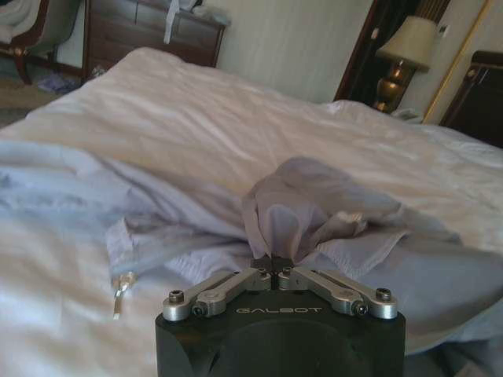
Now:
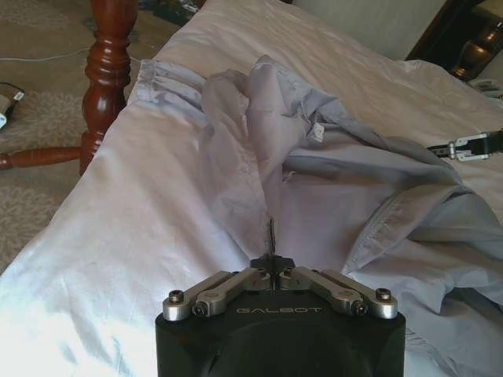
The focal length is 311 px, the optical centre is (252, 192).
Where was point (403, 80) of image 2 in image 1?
[328, 120]
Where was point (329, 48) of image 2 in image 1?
[246, 100]
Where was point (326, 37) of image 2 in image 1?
[244, 91]
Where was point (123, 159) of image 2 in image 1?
out of view
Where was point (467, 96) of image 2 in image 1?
[392, 126]
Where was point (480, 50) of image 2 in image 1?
[393, 85]
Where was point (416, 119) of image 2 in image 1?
[345, 157]
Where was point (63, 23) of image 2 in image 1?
out of view
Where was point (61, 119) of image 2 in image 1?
out of view
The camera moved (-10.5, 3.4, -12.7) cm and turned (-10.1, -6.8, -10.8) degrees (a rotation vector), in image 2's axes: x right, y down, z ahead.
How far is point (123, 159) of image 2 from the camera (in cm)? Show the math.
Same point in image 1: out of view, so can't triangulate
Depth ≈ 29.3 cm
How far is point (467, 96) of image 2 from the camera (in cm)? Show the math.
Same point in image 1: (392, 126)
Lens distortion: small
With the camera's turn undone = (392, 126) rotated by (10.1, 6.8, 10.8) degrees = (464, 95)
Shift in x = 464 - 467 = -3 px, too small to triangulate
Depth ≈ 135.4 cm
